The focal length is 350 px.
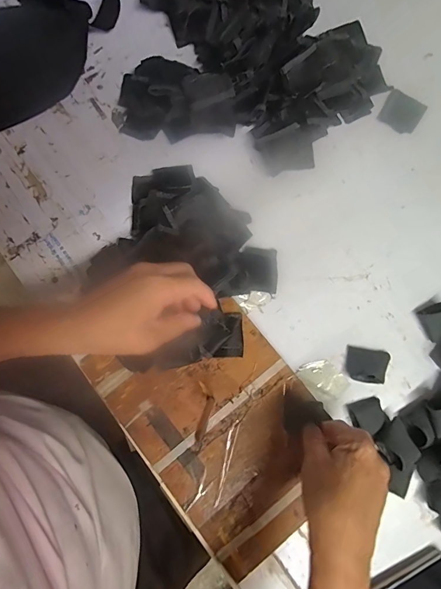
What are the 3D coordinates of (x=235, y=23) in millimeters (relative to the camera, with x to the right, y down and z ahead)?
(18, -321, 413)

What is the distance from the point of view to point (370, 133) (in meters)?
0.45

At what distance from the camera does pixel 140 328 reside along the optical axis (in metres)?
0.28

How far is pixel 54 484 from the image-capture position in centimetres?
31.0

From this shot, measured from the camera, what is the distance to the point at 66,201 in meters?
0.44

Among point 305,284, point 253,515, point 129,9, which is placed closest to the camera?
point 253,515

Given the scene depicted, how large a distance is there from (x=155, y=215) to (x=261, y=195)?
135mm

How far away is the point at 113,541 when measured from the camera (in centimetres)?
34.1

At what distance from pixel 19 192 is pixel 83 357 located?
0.736 feet

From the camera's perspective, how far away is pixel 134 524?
0.38 meters

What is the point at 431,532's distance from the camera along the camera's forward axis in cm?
37.0

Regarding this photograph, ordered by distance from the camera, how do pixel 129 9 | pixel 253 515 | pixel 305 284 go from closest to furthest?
pixel 253 515 → pixel 305 284 → pixel 129 9

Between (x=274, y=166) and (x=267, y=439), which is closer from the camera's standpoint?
(x=267, y=439)

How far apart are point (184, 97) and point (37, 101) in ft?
0.65

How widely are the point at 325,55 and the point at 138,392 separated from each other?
1.528 ft

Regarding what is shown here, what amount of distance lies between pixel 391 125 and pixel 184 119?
0.878 feet

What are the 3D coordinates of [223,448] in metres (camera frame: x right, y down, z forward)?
(0.003, 0.162, 0.372)

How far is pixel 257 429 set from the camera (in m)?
0.38

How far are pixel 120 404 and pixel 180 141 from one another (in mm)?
321

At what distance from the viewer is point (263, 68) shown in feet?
1.36

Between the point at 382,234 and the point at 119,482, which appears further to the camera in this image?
the point at 382,234

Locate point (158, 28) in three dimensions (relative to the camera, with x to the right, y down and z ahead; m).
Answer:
(-0.085, -0.363, 0.477)
